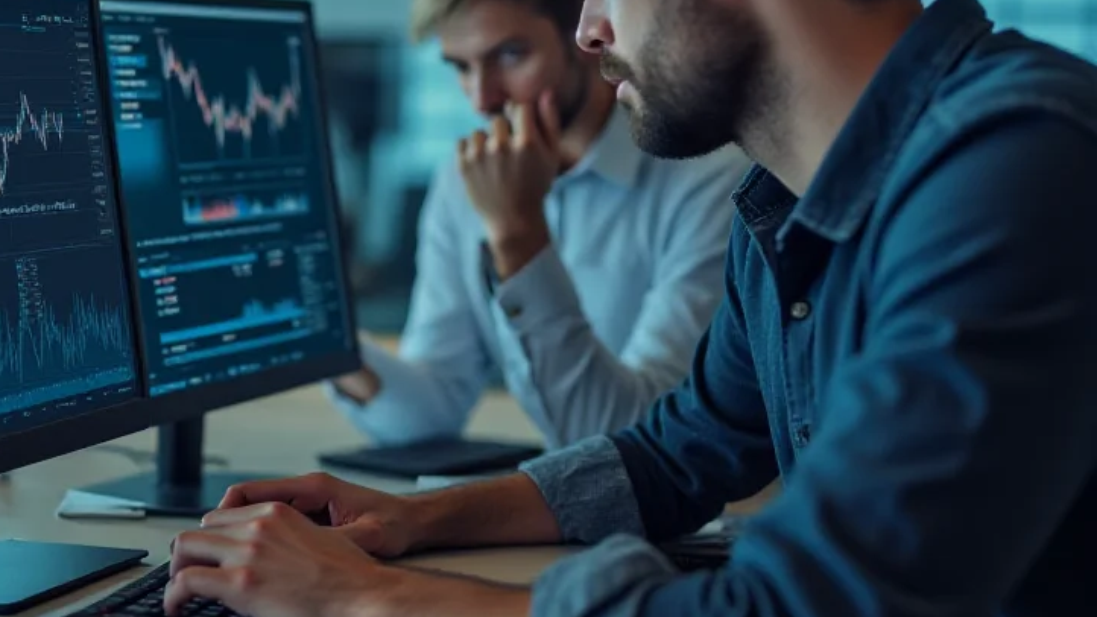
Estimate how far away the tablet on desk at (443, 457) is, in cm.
190.8
